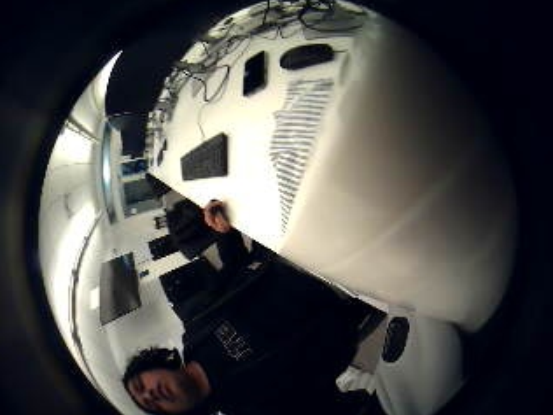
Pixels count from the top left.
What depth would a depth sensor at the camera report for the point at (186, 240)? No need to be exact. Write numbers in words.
four hundred ninety-three millimetres
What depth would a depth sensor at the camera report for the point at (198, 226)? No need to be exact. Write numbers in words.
five hundred sixteen millimetres
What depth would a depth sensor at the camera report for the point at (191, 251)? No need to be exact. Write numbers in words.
four hundred sixty millimetres
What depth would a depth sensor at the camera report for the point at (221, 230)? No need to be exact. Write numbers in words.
three hundred ninety-two millimetres
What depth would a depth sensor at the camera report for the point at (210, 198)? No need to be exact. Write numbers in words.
four hundred sixty millimetres
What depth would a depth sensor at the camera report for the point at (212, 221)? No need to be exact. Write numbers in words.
three hundred seventy-two millimetres
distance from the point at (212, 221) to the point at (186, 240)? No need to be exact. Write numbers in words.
two hundred fifty-three millimetres
